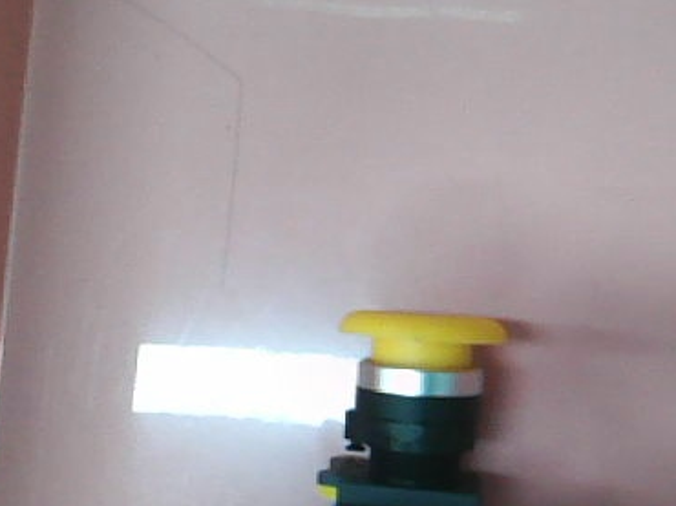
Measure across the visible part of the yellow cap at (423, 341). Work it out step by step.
True size: about 1.1 cm
Endpoints: (422, 367), (425, 315)
Size in pixels = sqrt((425 - 422)^2 + (367 - 315)^2) = 52 px
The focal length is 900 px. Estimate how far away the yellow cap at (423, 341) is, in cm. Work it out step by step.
Depth = focal length * true size / size in pixels = 900 * 1.1 / 52 = 19.0 cm
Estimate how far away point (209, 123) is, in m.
0.234
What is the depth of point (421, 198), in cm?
23.0
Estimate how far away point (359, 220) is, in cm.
23.0
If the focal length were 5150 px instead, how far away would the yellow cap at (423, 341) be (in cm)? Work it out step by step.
Depth = focal length * true size / size in pixels = 5150 * 1.1 / 52 = 108.9 cm
